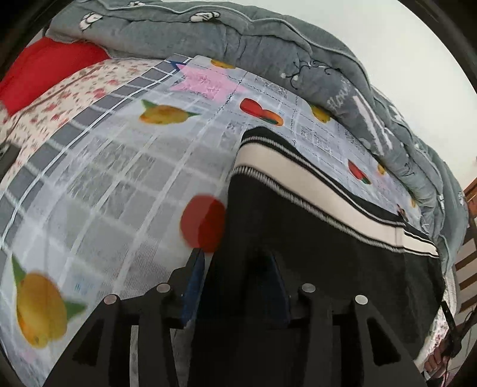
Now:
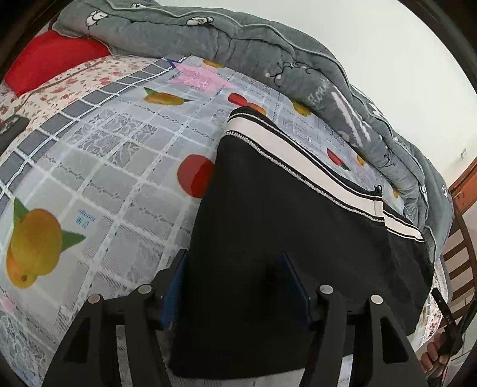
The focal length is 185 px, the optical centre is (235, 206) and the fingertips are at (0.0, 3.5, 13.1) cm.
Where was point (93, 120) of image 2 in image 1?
[82, 152]
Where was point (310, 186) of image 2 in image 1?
[332, 224]
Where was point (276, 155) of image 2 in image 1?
[296, 192]
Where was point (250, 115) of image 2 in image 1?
[266, 140]
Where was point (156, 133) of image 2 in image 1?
[155, 167]
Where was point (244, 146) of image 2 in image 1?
[261, 185]
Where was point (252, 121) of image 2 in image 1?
[269, 149]
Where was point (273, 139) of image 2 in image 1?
[293, 170]
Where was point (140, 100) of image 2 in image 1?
[136, 120]
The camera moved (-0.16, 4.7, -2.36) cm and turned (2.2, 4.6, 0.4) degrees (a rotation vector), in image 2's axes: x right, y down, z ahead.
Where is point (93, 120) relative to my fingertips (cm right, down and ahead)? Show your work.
Match in image 1: (82, 152)
Lens distortion: too large to triangulate
Depth by eye ~ 14.1 cm
Right of the camera ~ -15.7 cm
Down from the camera ~ -9.6 cm
From the fingertips = (right, down, depth) - fingertips = (-15.7, -9.6, 14.1) - (0.0, 3.5, 13.1) = (-15.7, -13.1, 1.0) cm
Would closing now pinch that exact spot? no
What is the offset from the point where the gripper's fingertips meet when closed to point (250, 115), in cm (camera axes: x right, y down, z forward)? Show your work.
Match in image 1: (266, 140)
Lens distortion: too large to triangulate
Depth by eye ~ 19.1 cm
Right of the camera ~ 1.7 cm
Down from the camera ~ -10.4 cm
From the fingertips = (right, down, depth) - fingertips = (1.7, -10.4, 19.1) - (0.0, 3.5, 13.1) = (1.7, -13.9, 6.0) cm
Would closing now pinch that exact spot? no
